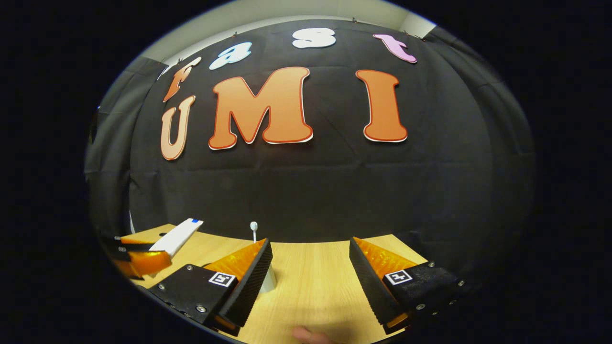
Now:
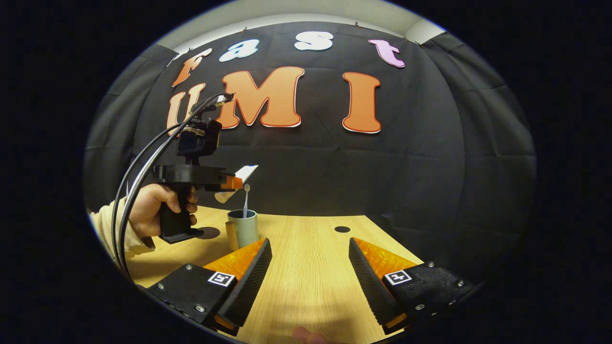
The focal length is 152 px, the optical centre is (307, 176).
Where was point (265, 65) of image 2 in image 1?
[261, 68]
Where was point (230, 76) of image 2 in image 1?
[221, 85]
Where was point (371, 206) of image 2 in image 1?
[399, 224]
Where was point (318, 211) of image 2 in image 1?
[342, 237]
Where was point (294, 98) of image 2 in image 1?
[302, 104]
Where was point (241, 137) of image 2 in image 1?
[241, 159]
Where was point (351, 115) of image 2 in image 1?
[372, 122]
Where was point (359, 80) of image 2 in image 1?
[375, 78]
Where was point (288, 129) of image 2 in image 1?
[298, 145]
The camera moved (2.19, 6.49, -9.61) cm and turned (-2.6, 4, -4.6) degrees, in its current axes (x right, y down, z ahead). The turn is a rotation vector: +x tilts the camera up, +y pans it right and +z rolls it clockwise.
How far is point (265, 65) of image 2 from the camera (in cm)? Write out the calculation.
In image 1: (261, 68)
Lens distortion: too large to triangulate
Depth by eye ≈ 44.7 cm
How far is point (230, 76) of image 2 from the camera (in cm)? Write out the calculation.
In image 1: (221, 85)
Lens distortion: too large to triangulate
Depth by eye ≈ 44.9 cm
